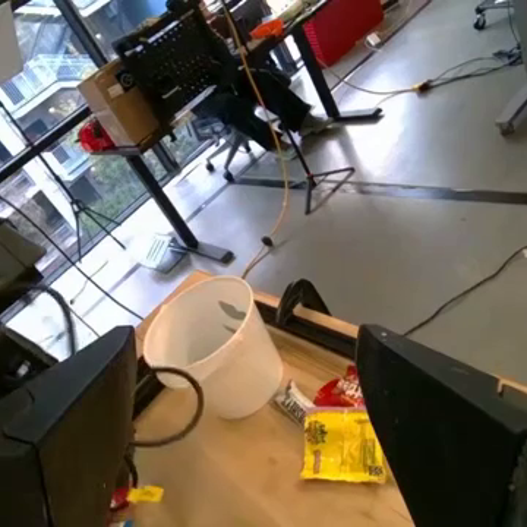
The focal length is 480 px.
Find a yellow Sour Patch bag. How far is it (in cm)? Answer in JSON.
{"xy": [343, 458], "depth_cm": 44.6}
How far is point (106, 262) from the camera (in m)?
3.441
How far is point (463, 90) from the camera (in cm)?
268.3
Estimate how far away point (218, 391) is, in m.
0.523
